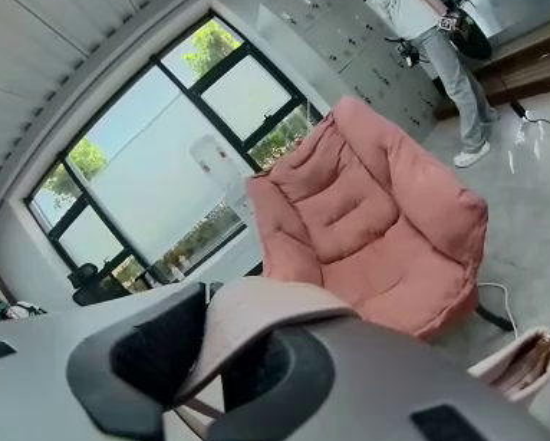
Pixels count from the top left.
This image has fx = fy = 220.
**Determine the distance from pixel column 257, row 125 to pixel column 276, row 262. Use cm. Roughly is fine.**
Around 188 centimeters.

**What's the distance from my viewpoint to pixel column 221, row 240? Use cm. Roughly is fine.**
Around 248 centimeters.

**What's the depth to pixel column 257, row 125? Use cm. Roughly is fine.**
Around 227 centimeters.

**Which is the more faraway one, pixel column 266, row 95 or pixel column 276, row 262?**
Pixel column 266, row 95.

